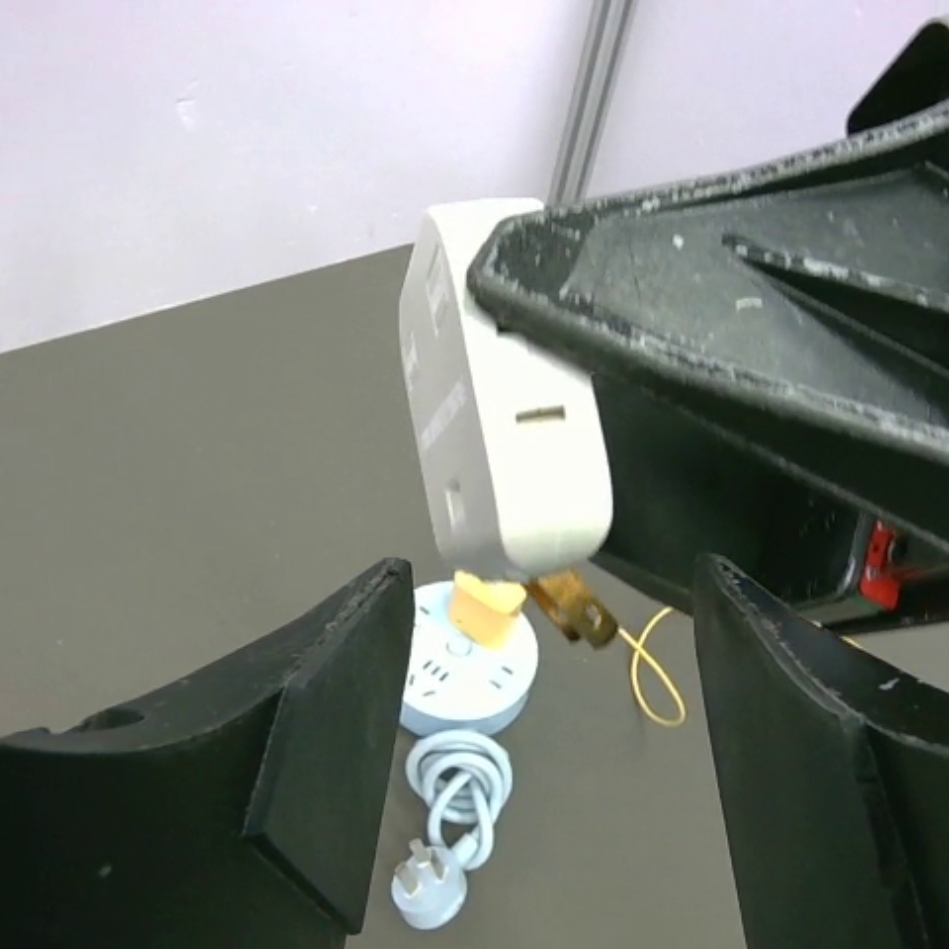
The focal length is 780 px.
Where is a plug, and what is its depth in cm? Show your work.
Location: (428, 888)
Edges: (392, 884), (465, 884)
Size in the image = 465 - 392 = 73 px
Actual size ≈ 3.9 cm
Distance from the camera = focal length × actual size / size in the image = 780 × 3.9 / 73 = 41.7 cm
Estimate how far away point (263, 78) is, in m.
0.602
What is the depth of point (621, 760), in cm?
48.7
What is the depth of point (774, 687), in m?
0.092
